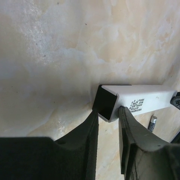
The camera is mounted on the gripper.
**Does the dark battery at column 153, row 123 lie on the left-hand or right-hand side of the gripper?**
right

